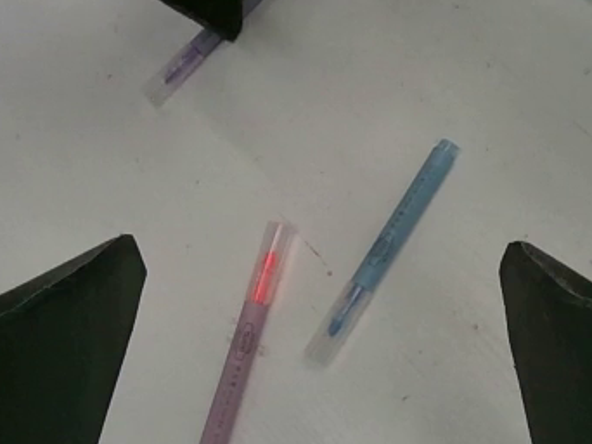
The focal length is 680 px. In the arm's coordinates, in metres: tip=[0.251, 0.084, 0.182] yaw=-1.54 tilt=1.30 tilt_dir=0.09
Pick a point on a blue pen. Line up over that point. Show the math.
Blue pen: at (350, 306)
Where the gripper would land: (414, 366)
Gap right in the picture ≈ -0.028 m
Gap up in the picture ≈ 0.027 m
Picture right, in the arm's axes = (cos(yaw), sin(yaw)) = (cos(-1.54), sin(-1.54)) = (0.031, -1.000)
Picture up, in the arm's axes = (-sin(yaw), cos(yaw)) = (1.000, 0.031)
Move = gap right × picture right + gap up × picture up = -0.028 × (0.031, -1.000) + 0.027 × (1.000, 0.031) = (0.026, 0.029) m
New position = tip + move = (0.251, 0.084) + (0.026, 0.029) = (0.277, 0.113) m
Distance to move = √(0.026² + 0.029²) = 0.039 m
Lined up before moving (within 0.02 m)? 0.039 ≥ 0.02, so no
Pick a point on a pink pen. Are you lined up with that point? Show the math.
Pink pen: at (281, 233)
Where the gripper would land: (414, 366)
Gap right in the picture ≈ -0.063 m
Gap up in the picture ≈ 0.065 m
Picture right, in the arm's axes = (cos(yaw), sin(yaw)) = (cos(-1.54), sin(-1.54)) = (0.031, -1.000)
Picture up, in the arm's axes = (-sin(yaw), cos(yaw)) = (1.000, 0.031)
Move = gap right × picture right + gap up × picture up = -0.063 × (0.031, -1.000) + 0.065 × (1.000, 0.031) = (0.063, 0.065) m
New position = tip + move = (0.251, 0.084) + (0.063, 0.065) = (0.314, 0.149) m
Distance to move = √(0.063² + 0.065²) = 0.091 m
Lined up (within 0.02 m)? 0.091 ≥ 0.02, so no
